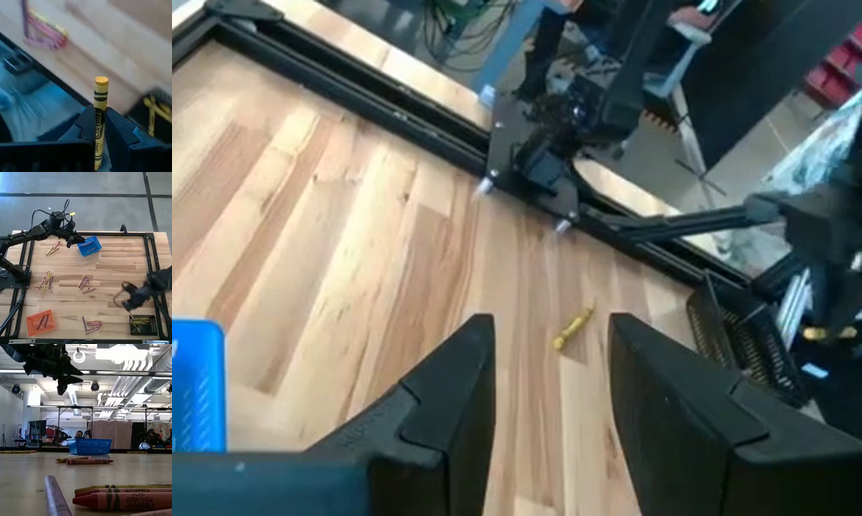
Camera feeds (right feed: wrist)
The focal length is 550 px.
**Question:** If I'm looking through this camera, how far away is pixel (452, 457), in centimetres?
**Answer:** 6.0 centimetres

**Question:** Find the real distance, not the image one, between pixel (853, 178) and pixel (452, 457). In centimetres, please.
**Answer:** 44.0 centimetres

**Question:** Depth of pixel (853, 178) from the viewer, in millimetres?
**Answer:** 408 millimetres

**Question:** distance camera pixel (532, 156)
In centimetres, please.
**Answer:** 62.1 centimetres

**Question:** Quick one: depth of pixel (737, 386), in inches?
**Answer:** 2.9 inches

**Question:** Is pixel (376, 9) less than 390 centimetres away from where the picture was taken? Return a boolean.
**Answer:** true

